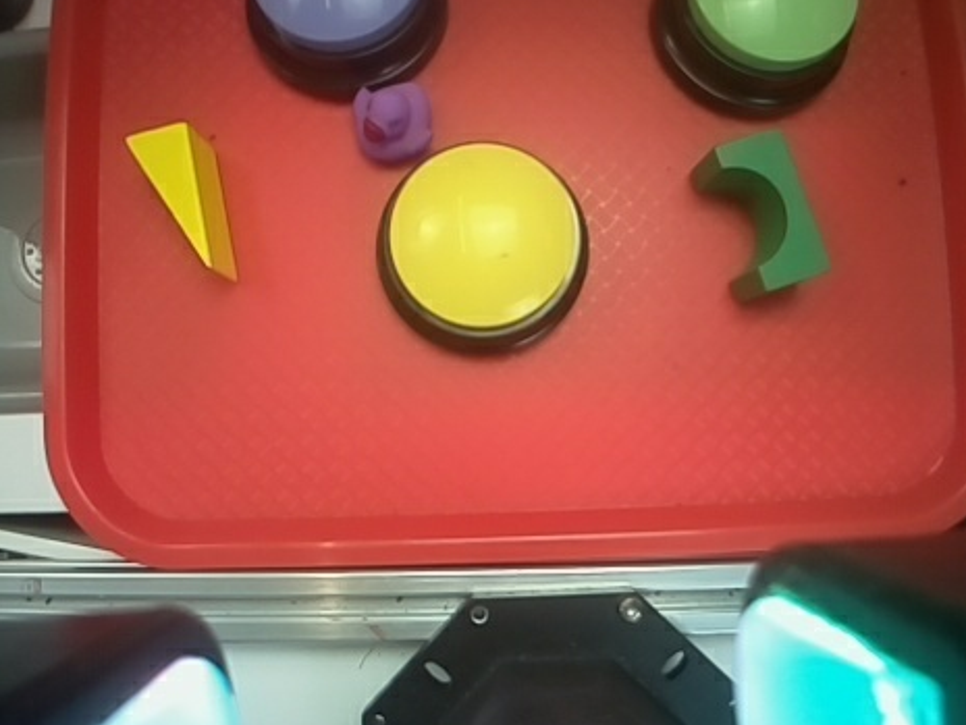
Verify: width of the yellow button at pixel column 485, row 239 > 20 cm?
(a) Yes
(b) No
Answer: b
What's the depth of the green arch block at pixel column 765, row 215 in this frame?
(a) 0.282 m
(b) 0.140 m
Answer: a
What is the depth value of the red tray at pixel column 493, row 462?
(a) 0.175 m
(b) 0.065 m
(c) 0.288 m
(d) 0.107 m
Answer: c
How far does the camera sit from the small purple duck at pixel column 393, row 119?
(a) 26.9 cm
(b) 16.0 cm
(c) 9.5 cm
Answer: a
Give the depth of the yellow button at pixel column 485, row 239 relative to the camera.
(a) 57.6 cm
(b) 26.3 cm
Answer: b
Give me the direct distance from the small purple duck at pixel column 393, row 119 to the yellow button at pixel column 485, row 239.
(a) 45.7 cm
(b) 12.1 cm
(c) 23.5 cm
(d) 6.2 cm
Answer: d
